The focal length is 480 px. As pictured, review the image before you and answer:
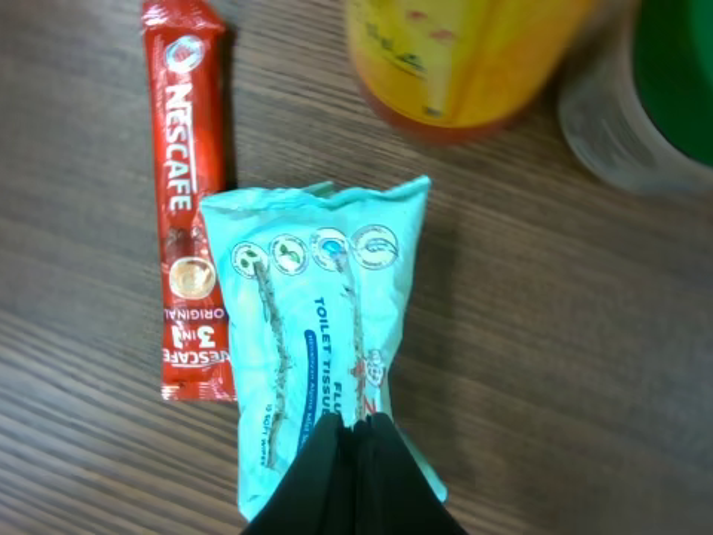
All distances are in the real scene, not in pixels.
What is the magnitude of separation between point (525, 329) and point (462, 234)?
4.4 centimetres

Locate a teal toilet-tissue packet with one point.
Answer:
[320, 327]

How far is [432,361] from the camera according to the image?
19.0 cm

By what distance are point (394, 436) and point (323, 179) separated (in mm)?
126

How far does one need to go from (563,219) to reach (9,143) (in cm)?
22.6

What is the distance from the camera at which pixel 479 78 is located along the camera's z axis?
0.106 meters

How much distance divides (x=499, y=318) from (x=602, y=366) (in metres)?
0.043

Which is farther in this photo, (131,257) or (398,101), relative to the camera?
(131,257)

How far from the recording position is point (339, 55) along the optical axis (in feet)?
0.604

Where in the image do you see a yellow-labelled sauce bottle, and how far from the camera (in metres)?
(467, 60), 0.098 metres

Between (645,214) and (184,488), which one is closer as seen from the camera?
(645,214)

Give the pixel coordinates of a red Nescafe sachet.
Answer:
(192, 223)

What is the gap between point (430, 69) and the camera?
4.07 inches

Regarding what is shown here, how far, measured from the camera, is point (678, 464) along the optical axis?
0.604ft

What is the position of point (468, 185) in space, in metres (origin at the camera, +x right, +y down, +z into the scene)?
(0.043, -0.031, 0.183)

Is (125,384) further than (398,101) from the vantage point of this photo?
Yes

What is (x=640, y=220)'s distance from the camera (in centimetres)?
17.8

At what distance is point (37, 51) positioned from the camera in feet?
0.642

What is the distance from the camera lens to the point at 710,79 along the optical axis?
0.315 feet

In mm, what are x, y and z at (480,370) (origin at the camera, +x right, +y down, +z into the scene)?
(49, 40, 189)
